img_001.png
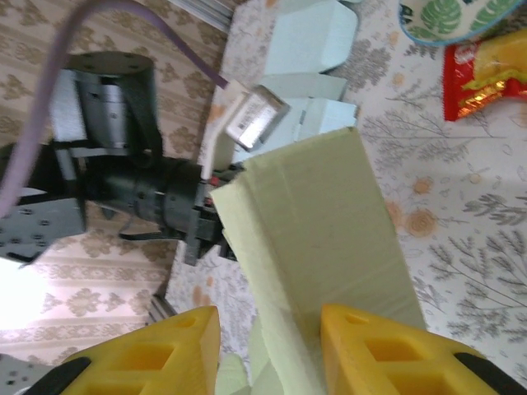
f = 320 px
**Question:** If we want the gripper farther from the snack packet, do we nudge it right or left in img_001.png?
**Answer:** left

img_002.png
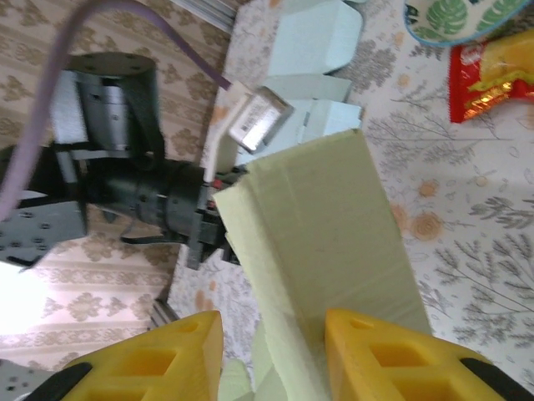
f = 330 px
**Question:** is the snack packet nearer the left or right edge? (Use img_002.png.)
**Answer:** right

